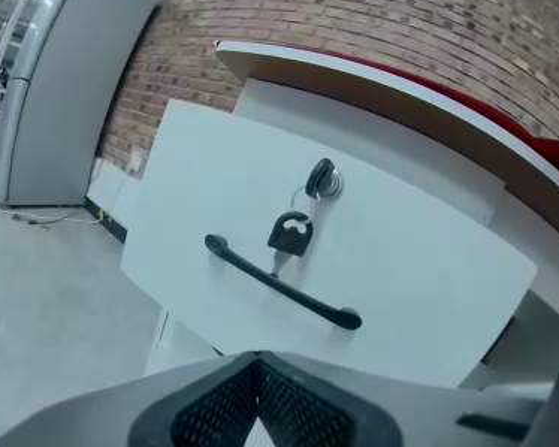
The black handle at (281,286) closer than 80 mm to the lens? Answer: nope
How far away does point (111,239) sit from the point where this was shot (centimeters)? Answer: It's about 103.2 cm away.
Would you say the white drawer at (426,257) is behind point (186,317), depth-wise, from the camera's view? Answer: nope
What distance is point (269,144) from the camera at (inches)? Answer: Roughly 5.8 in.
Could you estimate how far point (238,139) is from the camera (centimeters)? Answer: Estimated at 15.4 cm.
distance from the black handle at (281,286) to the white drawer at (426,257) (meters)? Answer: It comes to 0.087 m.
